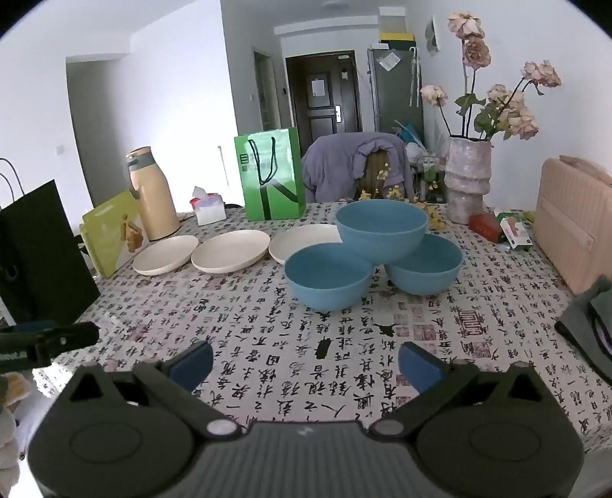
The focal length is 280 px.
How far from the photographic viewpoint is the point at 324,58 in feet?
12.907

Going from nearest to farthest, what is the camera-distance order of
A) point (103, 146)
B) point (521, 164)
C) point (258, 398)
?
1. point (258, 398)
2. point (521, 164)
3. point (103, 146)

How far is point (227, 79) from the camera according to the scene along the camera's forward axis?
2.456 m

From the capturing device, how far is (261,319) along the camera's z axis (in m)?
0.489

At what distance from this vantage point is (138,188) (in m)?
0.786

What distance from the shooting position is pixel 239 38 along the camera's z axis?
2.474 metres

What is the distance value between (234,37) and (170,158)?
172.2cm

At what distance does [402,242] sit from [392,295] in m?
0.140

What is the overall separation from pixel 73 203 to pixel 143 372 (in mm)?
3210

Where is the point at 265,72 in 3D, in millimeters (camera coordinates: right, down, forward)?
(-635, -3134, 3544)

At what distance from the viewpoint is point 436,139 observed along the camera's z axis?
2.257m

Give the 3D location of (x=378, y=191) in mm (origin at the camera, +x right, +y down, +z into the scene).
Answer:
(366, -433, 1378)

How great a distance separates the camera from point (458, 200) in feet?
2.288

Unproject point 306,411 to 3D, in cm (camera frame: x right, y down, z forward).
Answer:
(0.0, 16.8, 32.6)

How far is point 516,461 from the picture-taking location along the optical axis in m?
0.036

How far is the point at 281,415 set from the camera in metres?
0.325

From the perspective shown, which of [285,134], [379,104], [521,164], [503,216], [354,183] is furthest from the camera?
[379,104]

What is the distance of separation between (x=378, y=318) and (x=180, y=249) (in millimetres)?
603

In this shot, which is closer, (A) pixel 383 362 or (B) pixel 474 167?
(A) pixel 383 362

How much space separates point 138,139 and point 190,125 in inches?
34.50

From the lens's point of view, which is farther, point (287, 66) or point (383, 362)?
point (287, 66)

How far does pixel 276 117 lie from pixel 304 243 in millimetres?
4082

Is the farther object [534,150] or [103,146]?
[103,146]
